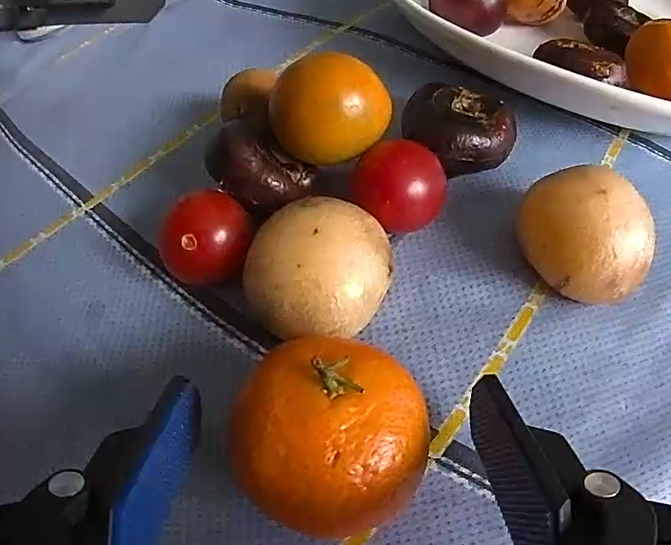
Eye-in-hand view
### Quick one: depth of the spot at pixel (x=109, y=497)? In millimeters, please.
72 millimeters.

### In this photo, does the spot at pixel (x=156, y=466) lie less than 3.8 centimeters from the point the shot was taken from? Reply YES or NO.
NO.

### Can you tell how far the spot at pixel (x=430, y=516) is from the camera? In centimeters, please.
11.5 centimeters.

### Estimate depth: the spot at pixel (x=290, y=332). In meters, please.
0.135 meters.

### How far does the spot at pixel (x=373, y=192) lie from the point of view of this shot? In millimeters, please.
151 millimeters.

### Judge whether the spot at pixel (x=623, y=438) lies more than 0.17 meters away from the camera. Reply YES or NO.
NO.

